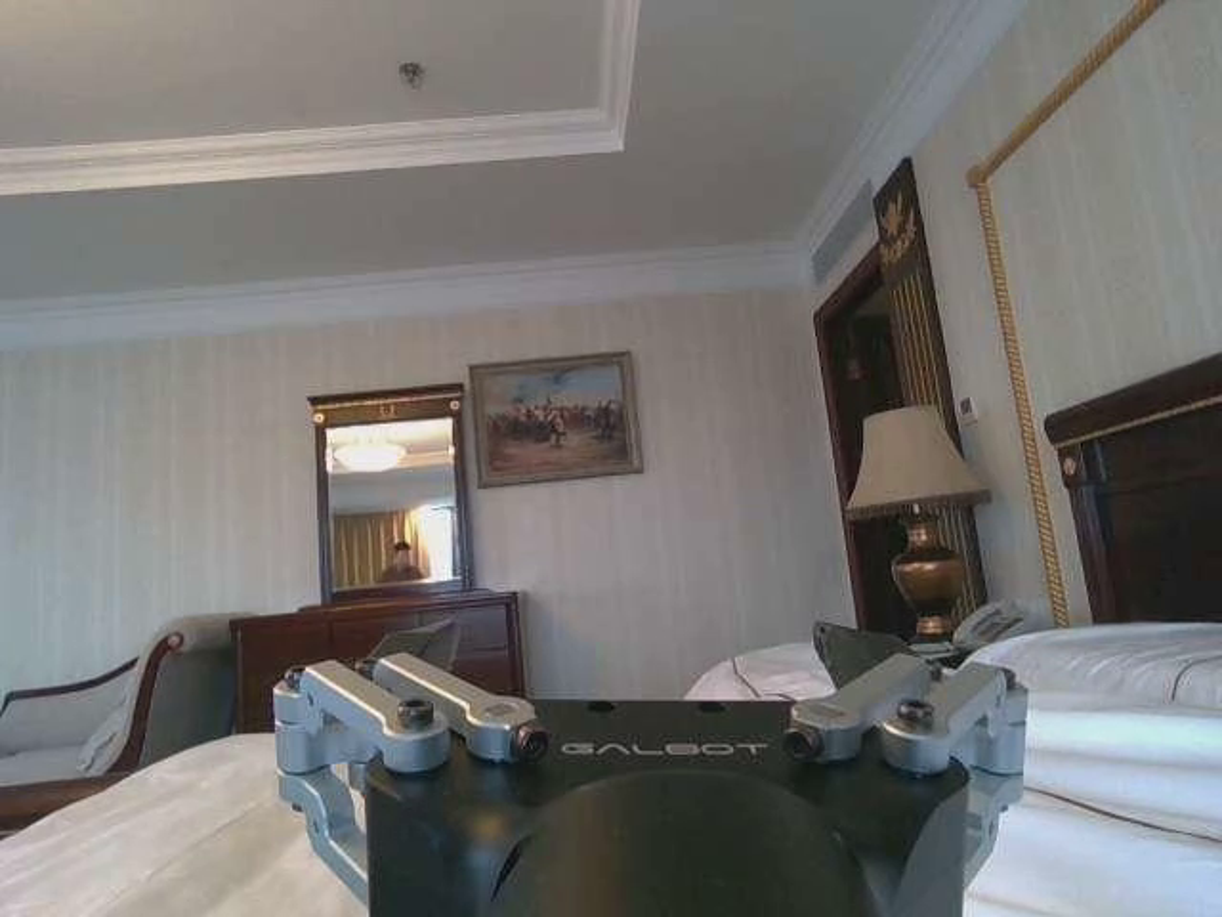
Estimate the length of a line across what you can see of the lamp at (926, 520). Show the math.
Real size ≈ 55.0 cm
Opposite edges: (871, 417), (961, 583)
Apparent size = √((961 - 871)² + (583 - 417)²) = 189 px
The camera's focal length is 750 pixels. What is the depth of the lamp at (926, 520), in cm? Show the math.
Depth = focal length · real size / apparent size = 750 · 55.0 / 189 = 218.3 cm
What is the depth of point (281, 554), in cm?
329.6
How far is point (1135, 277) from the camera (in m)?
1.594
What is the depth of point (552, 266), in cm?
354.8
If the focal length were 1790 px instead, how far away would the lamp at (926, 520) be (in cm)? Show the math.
Depth = focal length · real size / apparent size = 1790 · 55.0 / 189 = 520.9 cm
